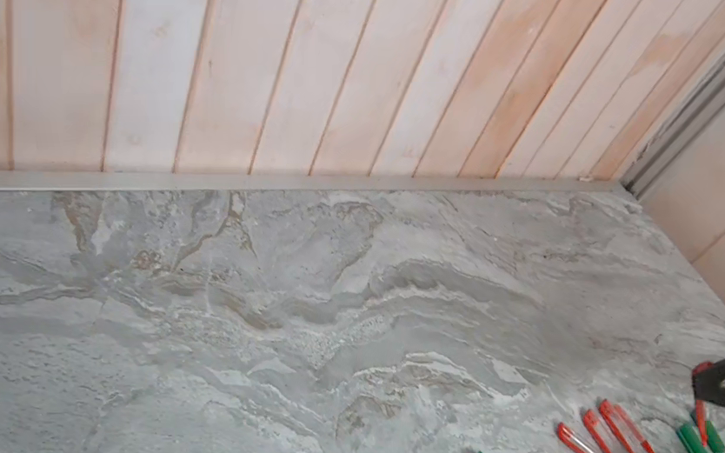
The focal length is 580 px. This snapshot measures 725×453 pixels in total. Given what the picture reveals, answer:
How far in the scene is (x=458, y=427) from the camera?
0.46 m

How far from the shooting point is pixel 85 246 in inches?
16.85

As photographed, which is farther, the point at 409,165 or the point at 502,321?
the point at 409,165

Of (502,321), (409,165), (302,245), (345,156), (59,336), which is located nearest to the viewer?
(59,336)

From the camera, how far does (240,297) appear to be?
1.499ft

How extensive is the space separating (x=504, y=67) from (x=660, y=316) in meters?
0.32

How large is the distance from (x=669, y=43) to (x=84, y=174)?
2.245 feet

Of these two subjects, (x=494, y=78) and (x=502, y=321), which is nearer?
(x=502, y=321)

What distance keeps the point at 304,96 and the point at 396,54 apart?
0.10m

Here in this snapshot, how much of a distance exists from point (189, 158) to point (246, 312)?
0.17 m

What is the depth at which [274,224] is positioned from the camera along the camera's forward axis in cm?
52.7

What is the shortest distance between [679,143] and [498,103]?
13.57 inches

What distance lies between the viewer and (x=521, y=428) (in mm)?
488

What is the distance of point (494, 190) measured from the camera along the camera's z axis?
28.66 inches

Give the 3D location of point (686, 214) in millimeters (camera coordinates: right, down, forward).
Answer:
(469, -12, 893)

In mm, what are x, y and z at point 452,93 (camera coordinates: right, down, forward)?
(94, -131, 651)

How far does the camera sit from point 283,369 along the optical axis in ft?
1.41

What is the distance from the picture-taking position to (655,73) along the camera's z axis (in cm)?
78.8

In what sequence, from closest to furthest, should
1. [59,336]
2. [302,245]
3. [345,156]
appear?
[59,336], [302,245], [345,156]

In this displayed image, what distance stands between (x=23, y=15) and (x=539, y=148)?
1.988 ft

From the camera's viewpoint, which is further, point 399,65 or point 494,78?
point 494,78

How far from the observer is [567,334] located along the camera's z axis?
598 millimetres

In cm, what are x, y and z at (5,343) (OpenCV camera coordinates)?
(-22.8, 7.0, 35.5)
